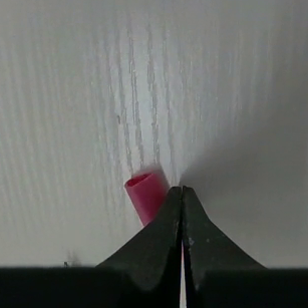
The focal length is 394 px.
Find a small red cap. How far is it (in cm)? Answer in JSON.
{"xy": [144, 194], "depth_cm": 15.0}
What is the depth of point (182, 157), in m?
0.149
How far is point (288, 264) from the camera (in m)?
0.151
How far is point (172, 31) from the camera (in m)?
0.136
